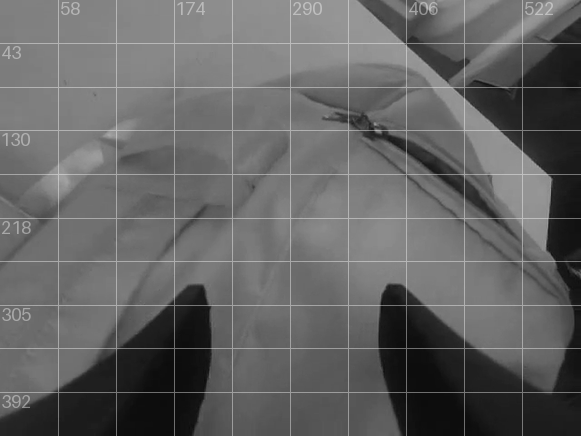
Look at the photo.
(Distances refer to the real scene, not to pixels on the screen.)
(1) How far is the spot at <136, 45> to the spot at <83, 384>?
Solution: About 39.0 centimetres.
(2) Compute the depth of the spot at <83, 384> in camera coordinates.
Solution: About 7.4 centimetres.
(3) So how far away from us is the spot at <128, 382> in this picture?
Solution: About 7.4 centimetres.
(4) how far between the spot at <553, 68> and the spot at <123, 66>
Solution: About 306.1 centimetres.
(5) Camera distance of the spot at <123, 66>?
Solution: About 39.2 centimetres.
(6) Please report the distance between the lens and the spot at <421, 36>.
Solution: About 201.5 centimetres.
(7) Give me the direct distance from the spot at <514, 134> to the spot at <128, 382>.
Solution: About 245.6 centimetres.
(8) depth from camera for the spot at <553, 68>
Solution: About 278.7 centimetres.
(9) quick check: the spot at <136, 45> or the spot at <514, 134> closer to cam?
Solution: The spot at <136, 45>.
